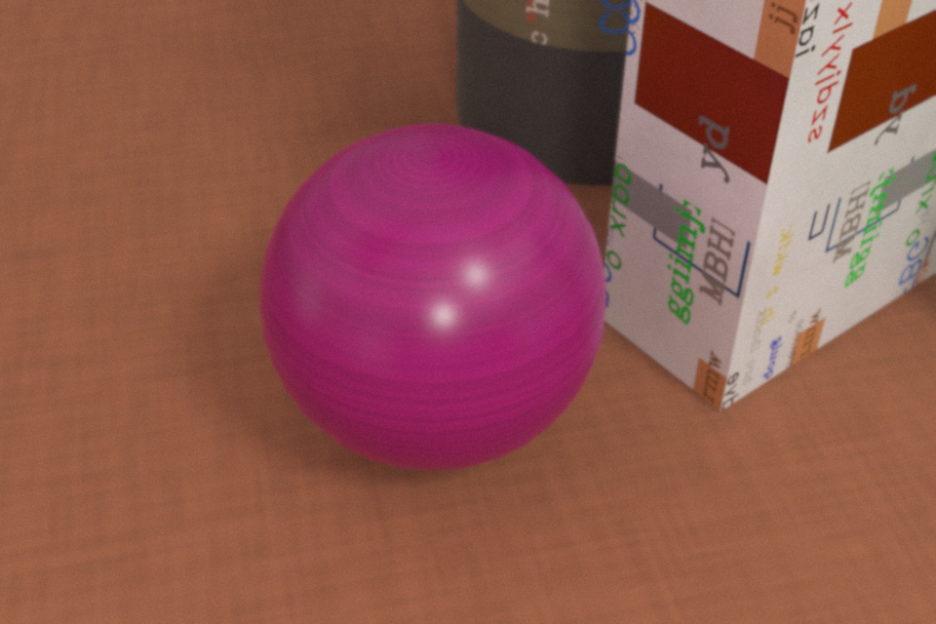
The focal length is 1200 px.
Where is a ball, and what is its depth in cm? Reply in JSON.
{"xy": [433, 297], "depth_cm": 20.0}
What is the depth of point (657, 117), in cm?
23.3
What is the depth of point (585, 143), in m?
0.309
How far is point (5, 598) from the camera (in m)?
0.221
